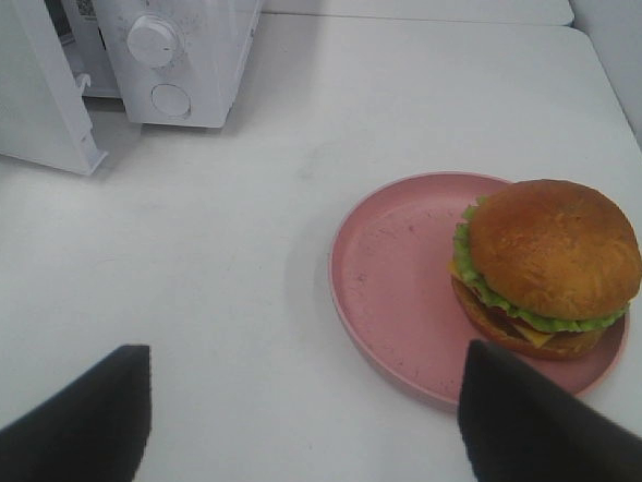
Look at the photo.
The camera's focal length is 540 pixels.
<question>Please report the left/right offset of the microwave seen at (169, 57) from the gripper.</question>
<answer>Left 104 millimetres.</answer>
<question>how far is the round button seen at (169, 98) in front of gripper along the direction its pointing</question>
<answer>414 millimetres.</answer>
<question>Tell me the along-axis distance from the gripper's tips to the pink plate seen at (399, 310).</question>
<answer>248 millimetres.</answer>
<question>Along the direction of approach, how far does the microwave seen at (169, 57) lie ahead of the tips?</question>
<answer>373 millimetres.</answer>
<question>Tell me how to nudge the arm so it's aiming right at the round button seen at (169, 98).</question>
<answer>Left 116 millimetres, up 16 millimetres.</answer>
